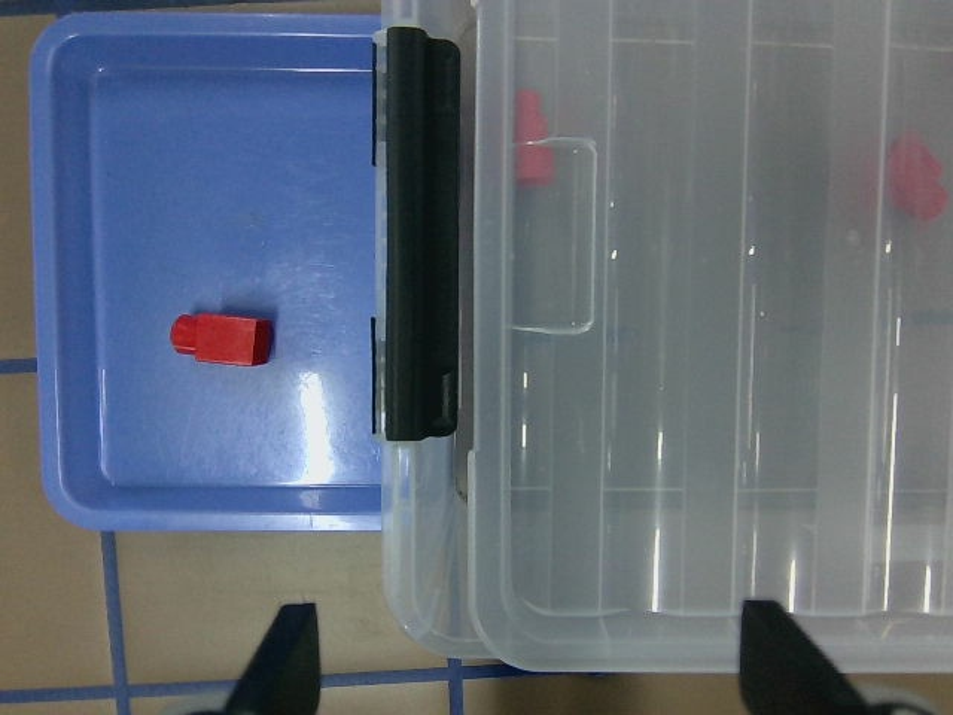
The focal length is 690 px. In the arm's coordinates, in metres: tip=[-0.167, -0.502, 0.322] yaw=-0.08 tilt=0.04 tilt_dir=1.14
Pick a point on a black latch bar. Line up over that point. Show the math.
Black latch bar: at (420, 240)
Where the gripper would land: (492, 412)
Gap right in the picture ≈ -0.035 m
Gap up in the picture ≈ 0.102 m
Picture right, in the arm's axes = (cos(yaw), sin(yaw)) = (cos(-0.08), sin(-0.08)) = (0.997, -0.080)
Picture up, in the arm's axes = (-sin(yaw), cos(yaw)) = (0.080, 0.997)
Move = gap right * picture right + gap up * picture up = -0.035 * (0.997, -0.080) + 0.102 * (0.080, 0.997) = (-0.027, 0.104) m
New position = tip + move = (-0.167, -0.502) + (-0.027, 0.104) = (-0.194, -0.398) m
Distance to move = sqrt((-0.027)^2 + 0.104^2) = 0.107 m
Already lined up (within 0.02 m)? 0.107 >= 0.02, so no
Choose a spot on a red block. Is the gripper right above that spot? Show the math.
Red block: at (221, 337)
Where the gripper would land: (492, 412)
Gap right in the picture ≈ -0.177 m
Gap up in the picture ≈ 0.056 m
Picture right, in the arm's axes = (cos(yaw), sin(yaw)) = (cos(-0.08), sin(-0.08)) = (0.997, -0.080)
Picture up, in the arm's axes = (-sin(yaw), cos(yaw)) = (0.080, 0.997)
Move = gap right * picture right + gap up * picture up = -0.177 * (0.997, -0.080) + 0.056 * (0.080, 0.997) = (-0.172, 0.070) m
New position = tip + move = (-0.167, -0.502) + (-0.172, 0.070) = (-0.339, -0.432) m
Distance to move = sqrt((-0.172)^2 + 0.070^2) = 0.186 m
Lined up (within 0.02 m)? 0.186 >= 0.02, so no
